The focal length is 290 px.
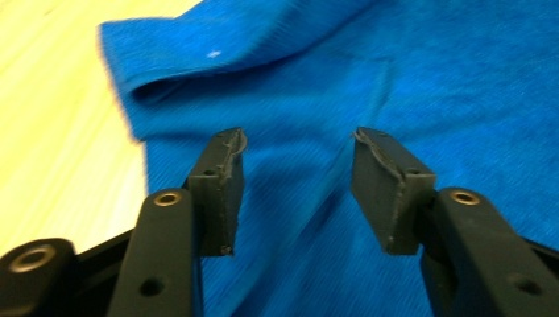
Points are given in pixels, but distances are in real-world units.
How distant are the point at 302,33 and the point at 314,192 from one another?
0.081 metres

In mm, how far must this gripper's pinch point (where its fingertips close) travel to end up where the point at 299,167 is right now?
15

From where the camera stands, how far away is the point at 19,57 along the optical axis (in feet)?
0.564

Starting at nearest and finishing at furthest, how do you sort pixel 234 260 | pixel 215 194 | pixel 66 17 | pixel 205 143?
pixel 215 194 < pixel 234 260 < pixel 205 143 < pixel 66 17

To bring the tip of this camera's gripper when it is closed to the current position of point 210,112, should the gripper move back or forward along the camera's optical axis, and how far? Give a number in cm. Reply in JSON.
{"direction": "forward", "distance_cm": 2.2}

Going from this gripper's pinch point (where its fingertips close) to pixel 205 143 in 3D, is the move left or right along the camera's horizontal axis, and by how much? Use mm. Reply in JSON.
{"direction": "left", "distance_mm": 43}

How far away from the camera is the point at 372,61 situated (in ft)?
0.488

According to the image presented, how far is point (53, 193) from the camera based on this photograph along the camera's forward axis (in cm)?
13.5

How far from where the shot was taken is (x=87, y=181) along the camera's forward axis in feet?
0.446

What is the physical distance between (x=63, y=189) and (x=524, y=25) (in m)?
0.248

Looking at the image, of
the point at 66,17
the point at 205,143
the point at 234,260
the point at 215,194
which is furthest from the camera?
the point at 66,17

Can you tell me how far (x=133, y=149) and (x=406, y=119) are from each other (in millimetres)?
132

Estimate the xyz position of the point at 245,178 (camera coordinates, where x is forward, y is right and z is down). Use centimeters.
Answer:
(11.9, -1.4, 0.8)

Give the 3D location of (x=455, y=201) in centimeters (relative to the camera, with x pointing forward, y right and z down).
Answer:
(6.3, 3.9, 0.9)

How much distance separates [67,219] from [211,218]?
9.9 centimetres

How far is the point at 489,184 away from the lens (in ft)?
0.393

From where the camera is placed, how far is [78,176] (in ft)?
0.451

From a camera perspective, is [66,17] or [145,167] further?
[66,17]

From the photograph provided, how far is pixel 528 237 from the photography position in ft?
0.364

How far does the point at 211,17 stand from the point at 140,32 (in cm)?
3.7

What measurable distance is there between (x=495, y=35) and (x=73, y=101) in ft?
0.753

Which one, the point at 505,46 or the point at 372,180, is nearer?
the point at 372,180

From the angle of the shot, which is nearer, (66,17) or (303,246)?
(303,246)

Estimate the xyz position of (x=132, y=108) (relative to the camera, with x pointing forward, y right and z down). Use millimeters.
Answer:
(141, -73, -25)

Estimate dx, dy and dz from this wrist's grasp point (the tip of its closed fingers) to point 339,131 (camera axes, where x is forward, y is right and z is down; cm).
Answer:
(1.9, 1.7, -1.4)

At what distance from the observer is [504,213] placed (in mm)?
115

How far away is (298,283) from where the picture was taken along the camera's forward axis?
10.7 centimetres
